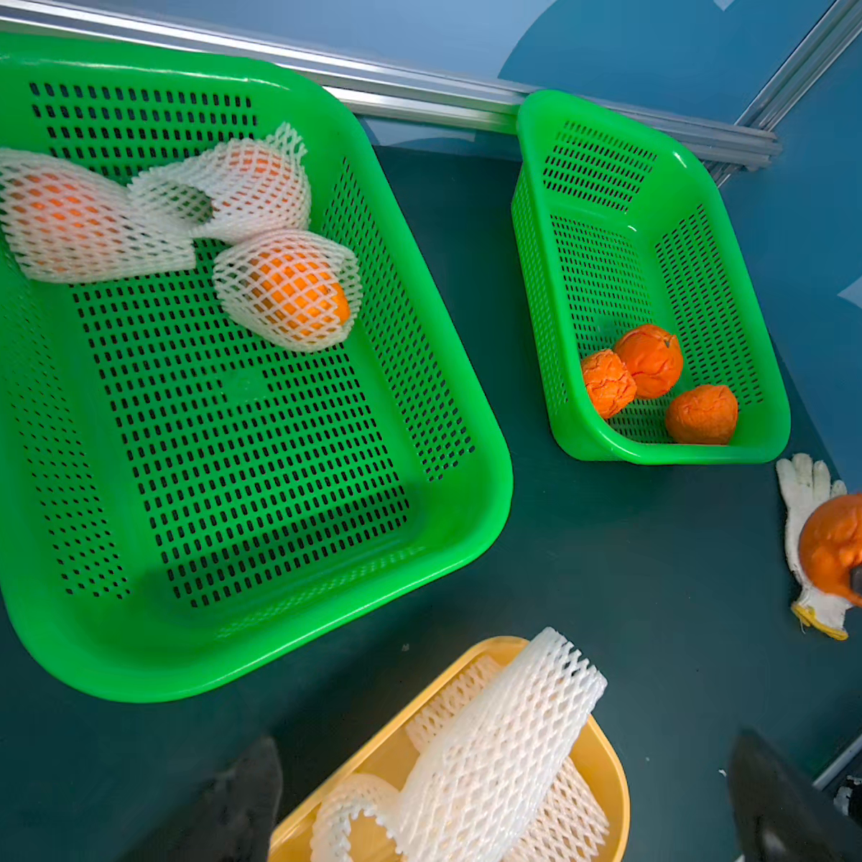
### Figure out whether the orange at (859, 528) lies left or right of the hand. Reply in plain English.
To center on the orange at (859, 528), the arm must translate right.

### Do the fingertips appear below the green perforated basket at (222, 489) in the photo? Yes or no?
Yes.

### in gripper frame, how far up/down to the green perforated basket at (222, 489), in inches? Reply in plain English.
The up/down move of the end effector in its own frame that lines it up with the green perforated basket at (222, 489) is 3.1 in down.

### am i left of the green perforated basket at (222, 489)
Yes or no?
No.

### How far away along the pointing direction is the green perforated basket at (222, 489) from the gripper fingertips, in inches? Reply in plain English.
In the pointing direction, the distance still to close between the jaws and the green perforated basket at (222, 489) is 8.9 in.

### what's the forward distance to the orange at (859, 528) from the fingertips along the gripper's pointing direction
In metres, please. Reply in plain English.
Ignoring sideways offset, the orange at (859, 528) is ahead of the fingertips along the tool axis by 0.185 m.

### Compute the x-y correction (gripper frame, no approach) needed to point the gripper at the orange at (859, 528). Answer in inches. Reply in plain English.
To center the orange at (859, 528) on the tool axis, the gripper moves 8.6 in right and 3.1 in down.

